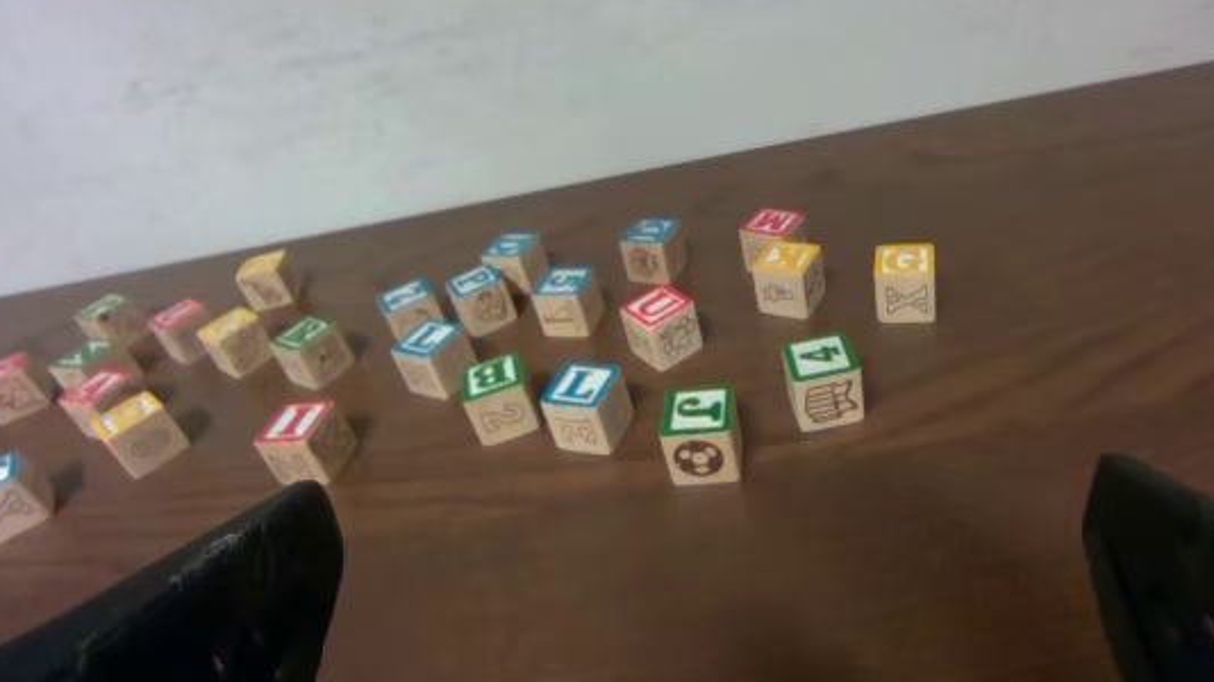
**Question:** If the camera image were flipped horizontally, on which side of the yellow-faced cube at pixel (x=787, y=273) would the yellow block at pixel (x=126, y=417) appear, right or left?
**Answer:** right

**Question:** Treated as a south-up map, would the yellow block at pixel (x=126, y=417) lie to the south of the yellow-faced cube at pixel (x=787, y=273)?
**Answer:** no

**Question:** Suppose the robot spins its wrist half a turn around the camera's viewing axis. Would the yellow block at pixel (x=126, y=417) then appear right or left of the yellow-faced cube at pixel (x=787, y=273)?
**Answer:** right

